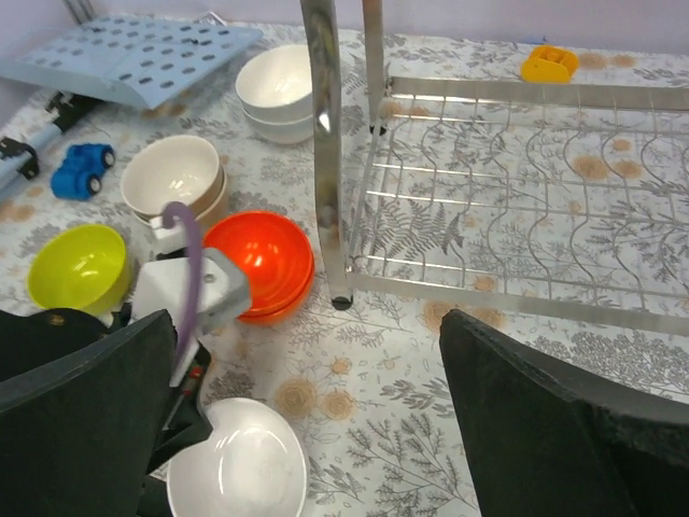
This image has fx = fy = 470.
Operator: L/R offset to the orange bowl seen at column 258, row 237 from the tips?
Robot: 2.0 inches to the left
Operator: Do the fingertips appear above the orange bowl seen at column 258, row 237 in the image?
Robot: no
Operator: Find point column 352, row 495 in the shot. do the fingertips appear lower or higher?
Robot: higher
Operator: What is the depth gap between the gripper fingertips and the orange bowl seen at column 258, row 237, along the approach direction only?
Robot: about 9.6 inches
